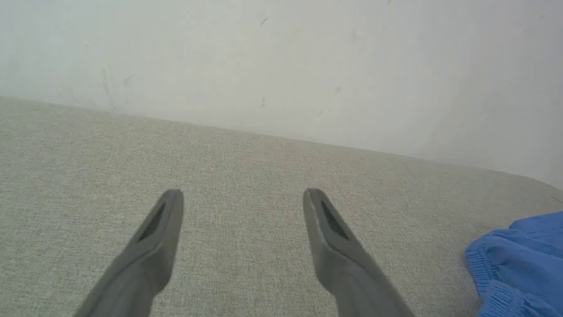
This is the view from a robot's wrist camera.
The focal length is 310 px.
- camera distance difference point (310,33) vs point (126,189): 249 millimetres
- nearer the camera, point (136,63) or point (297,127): point (136,63)
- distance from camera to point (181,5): 449 millimetres
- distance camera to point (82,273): 177 millimetres
